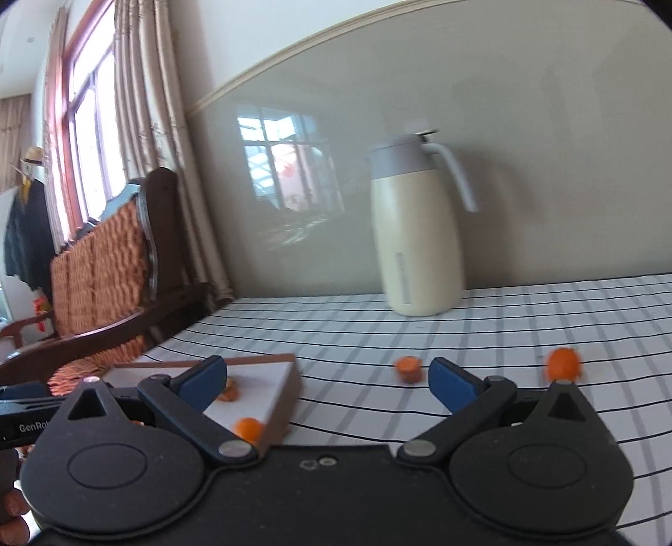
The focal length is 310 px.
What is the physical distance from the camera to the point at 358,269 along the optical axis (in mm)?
652

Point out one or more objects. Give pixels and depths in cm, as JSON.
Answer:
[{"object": "grey lid", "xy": [402, 159], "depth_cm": 41.2}, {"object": "tray", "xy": [262, 388], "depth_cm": 35.6}]

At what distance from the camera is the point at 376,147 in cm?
42.7

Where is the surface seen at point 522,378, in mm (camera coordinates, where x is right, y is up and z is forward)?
(197, -94, 267)

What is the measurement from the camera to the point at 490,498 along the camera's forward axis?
39 mm

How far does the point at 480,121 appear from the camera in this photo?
0.440 m

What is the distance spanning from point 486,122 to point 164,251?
0.776 meters

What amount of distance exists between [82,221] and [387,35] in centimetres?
207.6

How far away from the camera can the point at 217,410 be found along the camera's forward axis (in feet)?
1.093

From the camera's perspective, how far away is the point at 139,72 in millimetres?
676

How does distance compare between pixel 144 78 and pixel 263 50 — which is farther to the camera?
pixel 144 78

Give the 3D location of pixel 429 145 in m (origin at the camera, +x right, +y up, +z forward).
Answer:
(0.142, 0.201, 0.401)

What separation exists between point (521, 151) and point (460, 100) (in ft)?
0.455

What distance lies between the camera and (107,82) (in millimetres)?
1062

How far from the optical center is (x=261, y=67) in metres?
0.595

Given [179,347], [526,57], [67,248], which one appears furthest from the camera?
[67,248]

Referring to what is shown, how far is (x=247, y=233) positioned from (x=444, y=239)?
1.669ft

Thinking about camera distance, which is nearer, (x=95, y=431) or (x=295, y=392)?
(x=95, y=431)
